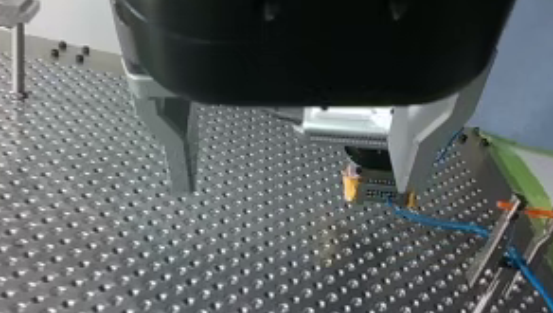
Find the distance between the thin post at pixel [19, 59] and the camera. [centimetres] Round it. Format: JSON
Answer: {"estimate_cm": 57}
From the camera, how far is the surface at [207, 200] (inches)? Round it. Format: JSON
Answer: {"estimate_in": 21}
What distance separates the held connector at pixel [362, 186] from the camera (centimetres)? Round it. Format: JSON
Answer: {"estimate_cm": 52}
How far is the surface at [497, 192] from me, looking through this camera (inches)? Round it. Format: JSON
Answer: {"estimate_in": 26}
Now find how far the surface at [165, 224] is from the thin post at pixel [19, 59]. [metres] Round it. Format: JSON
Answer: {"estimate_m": 0.24}
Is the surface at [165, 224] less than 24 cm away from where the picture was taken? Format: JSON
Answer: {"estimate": false}
